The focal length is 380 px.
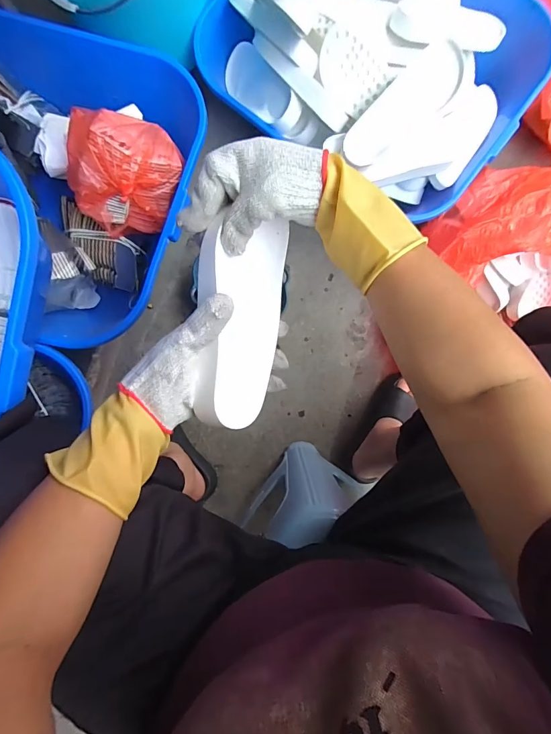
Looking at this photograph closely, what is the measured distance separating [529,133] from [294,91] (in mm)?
565

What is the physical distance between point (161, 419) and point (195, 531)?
165mm

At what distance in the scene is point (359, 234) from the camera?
1.039 ft

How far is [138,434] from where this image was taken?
0.340 m

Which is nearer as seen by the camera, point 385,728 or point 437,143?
point 385,728

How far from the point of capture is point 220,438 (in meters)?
0.851

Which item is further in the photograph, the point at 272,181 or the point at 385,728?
the point at 272,181

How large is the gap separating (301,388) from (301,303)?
19.5 centimetres

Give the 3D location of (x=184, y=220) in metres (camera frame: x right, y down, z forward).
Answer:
(-0.087, -0.141, 0.363)

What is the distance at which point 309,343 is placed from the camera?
858mm

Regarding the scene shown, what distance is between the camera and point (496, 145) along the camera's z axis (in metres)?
0.717

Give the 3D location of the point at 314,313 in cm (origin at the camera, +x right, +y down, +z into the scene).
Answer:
(8.9, -12.2, 86.2)

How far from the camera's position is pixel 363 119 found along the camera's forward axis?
2.180ft

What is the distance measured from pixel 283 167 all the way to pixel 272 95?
52.7cm

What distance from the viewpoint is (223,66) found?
2.613 feet

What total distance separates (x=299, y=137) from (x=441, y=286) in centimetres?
57.9

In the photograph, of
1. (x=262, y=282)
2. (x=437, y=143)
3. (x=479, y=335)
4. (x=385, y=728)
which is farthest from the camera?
(x=437, y=143)

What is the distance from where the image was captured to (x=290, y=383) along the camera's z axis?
2.789ft

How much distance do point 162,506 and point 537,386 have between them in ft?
1.253

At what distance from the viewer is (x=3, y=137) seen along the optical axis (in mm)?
693

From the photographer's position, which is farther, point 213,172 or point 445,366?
point 213,172

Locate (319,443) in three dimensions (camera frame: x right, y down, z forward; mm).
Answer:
(98, 171, 846)

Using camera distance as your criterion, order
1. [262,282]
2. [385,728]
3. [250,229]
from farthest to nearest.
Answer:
[262,282] > [250,229] > [385,728]
